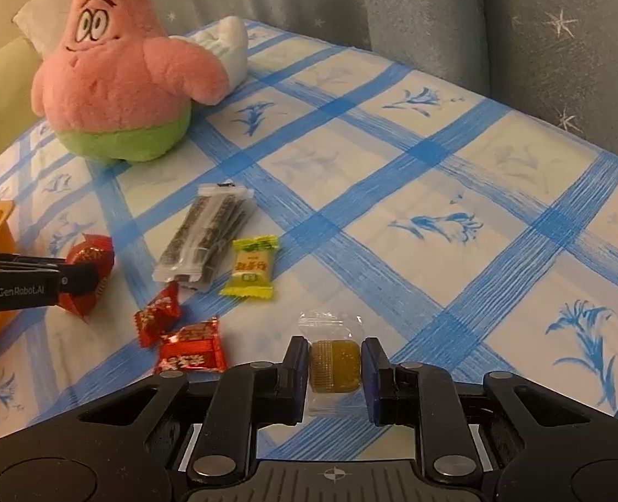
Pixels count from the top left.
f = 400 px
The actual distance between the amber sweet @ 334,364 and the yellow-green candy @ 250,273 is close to 120 mm.
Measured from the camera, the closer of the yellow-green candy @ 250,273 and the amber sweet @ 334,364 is the amber sweet.
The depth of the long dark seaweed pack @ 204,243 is 258 mm.
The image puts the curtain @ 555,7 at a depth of 285 mm.
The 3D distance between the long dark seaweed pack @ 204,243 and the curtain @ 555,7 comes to 374 mm.
